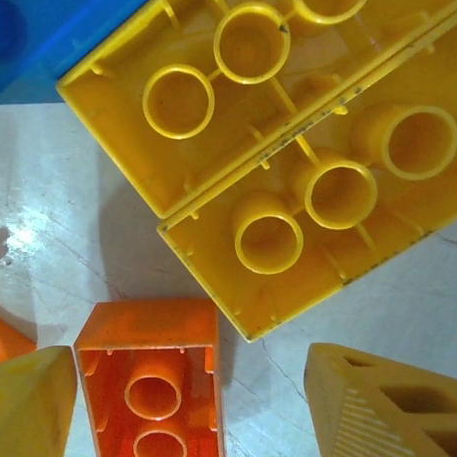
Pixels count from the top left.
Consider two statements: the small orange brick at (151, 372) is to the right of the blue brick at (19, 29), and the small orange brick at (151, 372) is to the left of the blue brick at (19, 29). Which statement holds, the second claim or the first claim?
The first claim.

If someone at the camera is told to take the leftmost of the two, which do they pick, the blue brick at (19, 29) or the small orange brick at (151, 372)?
The blue brick.

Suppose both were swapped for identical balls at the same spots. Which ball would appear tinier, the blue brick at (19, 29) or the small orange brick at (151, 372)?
The small orange brick.

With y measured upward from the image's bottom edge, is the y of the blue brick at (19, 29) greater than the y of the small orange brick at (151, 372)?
Yes.

